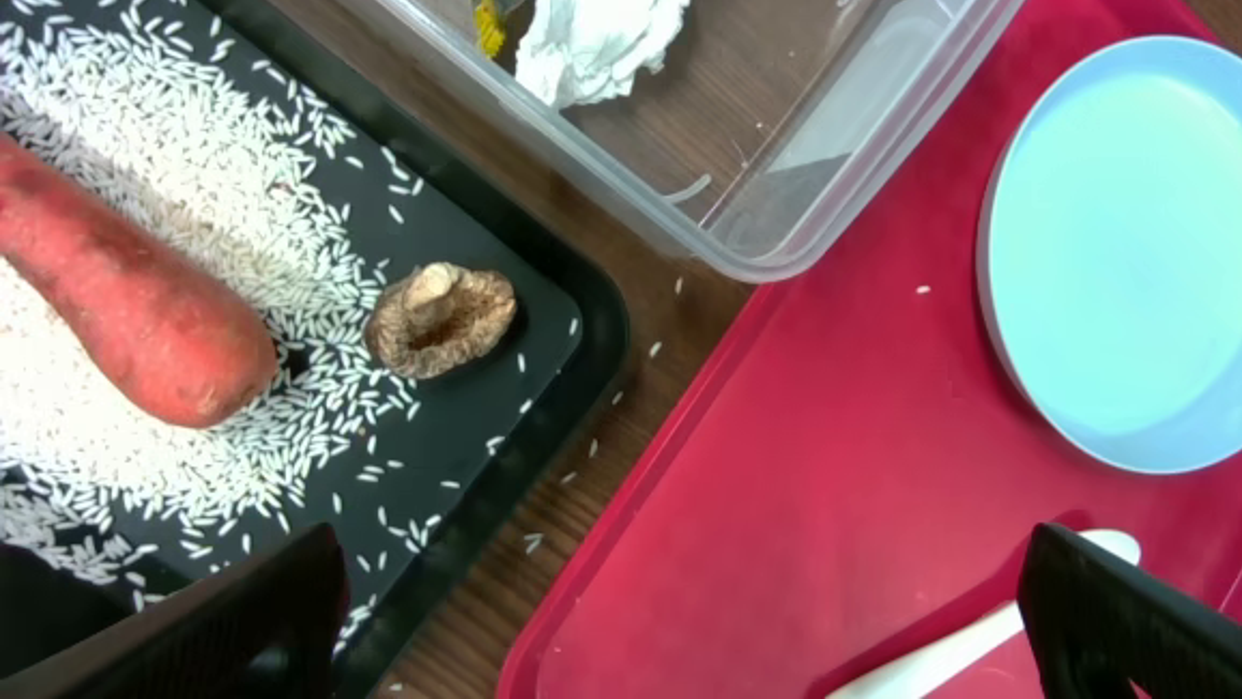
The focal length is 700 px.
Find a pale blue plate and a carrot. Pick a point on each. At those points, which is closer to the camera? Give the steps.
Pale blue plate: pixel (1157, 239), depth ~ 31.5 cm
Carrot: pixel (175, 336), depth ~ 18.7 cm
Compare the depths: 18.7 < 31.5
Closer: carrot
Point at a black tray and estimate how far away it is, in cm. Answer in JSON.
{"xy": [465, 224], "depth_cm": 24.1}
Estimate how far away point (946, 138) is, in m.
0.288
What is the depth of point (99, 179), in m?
0.214
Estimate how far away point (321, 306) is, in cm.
23.0
